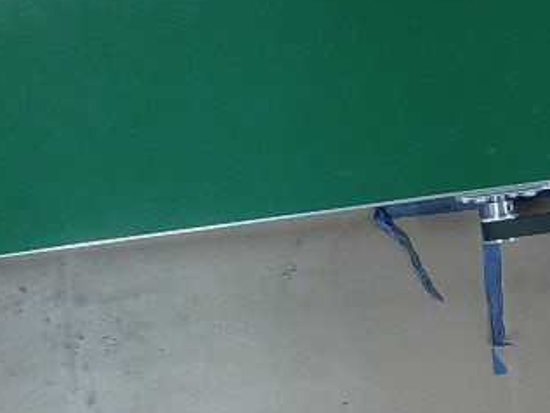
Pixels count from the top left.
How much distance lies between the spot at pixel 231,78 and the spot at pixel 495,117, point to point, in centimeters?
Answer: around 13.1 centimeters
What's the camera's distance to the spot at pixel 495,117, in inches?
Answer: around 15.3 inches
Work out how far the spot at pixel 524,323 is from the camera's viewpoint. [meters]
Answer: around 0.451 meters
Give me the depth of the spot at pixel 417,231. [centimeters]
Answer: around 46.1 centimeters
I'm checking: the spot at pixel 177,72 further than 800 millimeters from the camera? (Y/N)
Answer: N
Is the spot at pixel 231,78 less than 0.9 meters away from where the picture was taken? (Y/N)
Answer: Y
